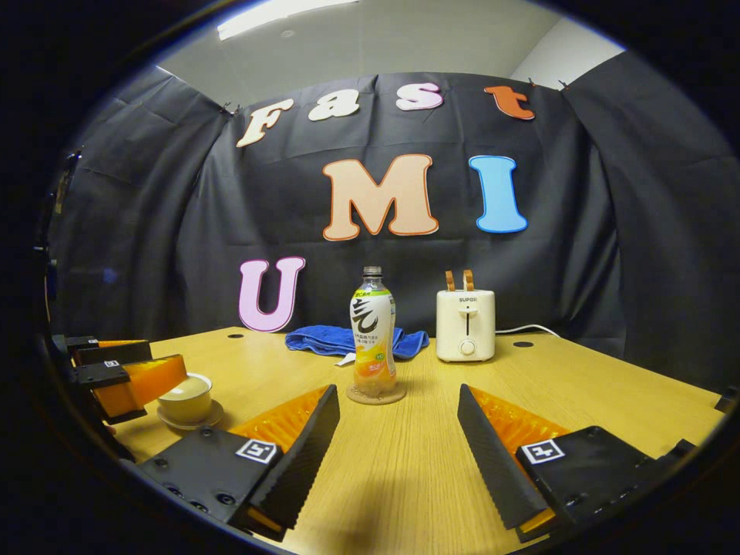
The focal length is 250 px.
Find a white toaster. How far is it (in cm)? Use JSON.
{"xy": [465, 307], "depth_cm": 48.4}
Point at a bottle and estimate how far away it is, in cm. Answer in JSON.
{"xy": [373, 303], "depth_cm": 32.3}
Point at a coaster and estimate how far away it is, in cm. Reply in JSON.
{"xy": [356, 395], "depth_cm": 33.1}
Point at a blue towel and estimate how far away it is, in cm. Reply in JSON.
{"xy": [328, 340], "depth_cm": 58.8}
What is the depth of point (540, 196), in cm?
68.9
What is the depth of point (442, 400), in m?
0.32
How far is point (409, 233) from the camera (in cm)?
73.9
